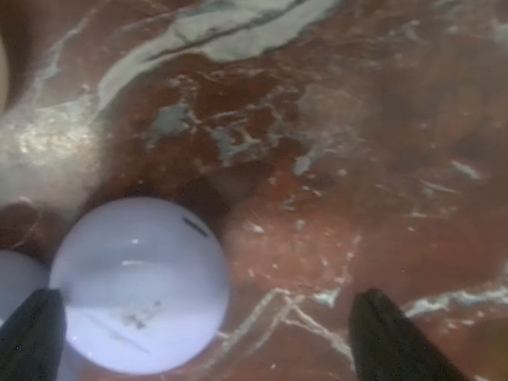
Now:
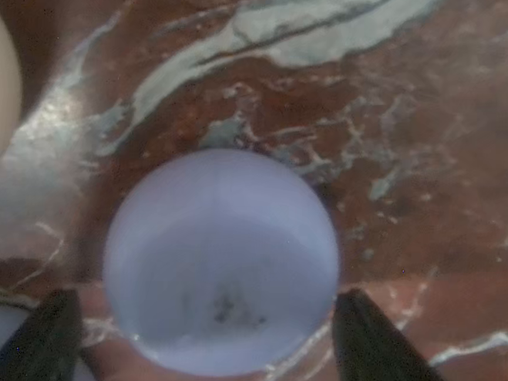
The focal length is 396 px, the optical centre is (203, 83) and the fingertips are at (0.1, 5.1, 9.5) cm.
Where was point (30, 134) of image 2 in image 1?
[15, 117]
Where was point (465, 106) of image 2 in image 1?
[363, 93]
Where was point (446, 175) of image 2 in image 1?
[355, 152]
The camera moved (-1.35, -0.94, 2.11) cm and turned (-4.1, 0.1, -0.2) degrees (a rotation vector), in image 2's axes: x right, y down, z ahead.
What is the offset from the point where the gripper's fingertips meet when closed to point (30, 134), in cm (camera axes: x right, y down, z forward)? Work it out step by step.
Match in image 1: (15, 117)
Lens distortion: small
Corrected for the turn = (15, 117) rotated by (4.1, -0.1, 0.2) degrees = (15, 88)
Parallax in y = 88 - 134 = -46 px
Pixels from centre = 88 - 83 = 5 px
Depth = (focal length * move down - pixels from centre * move ahead) / parallax = (396 * (-0.94) - 5 * 2.11) / (-46) = (-372.24 - 10.55) / (-46) = -382.79 / (-46) = 8.3 cm
Right of the camera = (x - centre x) * depth / focal length = (30 - 203) * 8.3 / 396 = -3.6 cm
Down from the camera = (y - centre y) * depth / focal length = (134 - 83) * 8.3 / 396 = 1.1 cm
Offset = (right, down, depth) - fingertips = (-3.6, 1.1, 8.3) - (0.1, 5.1, 9.5) = (-3.7, -4.0, -1.2) cm
Would closing now pinch that exact spot? no
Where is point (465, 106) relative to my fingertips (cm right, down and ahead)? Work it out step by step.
Match in image 1: (363, 93)
Lens distortion: small
Corrected for the turn = (363, 93) rotated by (4.1, -0.1, 0.2) degrees = (362, 65)
Parallax in x = 362 - 465 = -103 px
Pixels from centre = 362 - 203 = 159 px
Depth = (focal length * move right - pixels from centre * move ahead) / parallax = (396 * (-1.35) - 159 * 2.11) / (-103) = (-534.6 - 335.49) / (-103) = -870.09 / (-103) = 8.4 cm
Right of the camera = (x - centre x) * depth / focal length = (465 - 203) * 8.4 / 396 = 5.6 cm
Down from the camera = (y - centre y) * depth / focal length = (106 - 83) * 8.4 / 396 = 0.5 cm
Offset = (right, down, depth) - fingertips = (5.6, 0.5, 8.4) - (0.1, 5.1, 9.5) = (5.5, -4.6, -1.1) cm
Would closing now pinch that exact spot? no
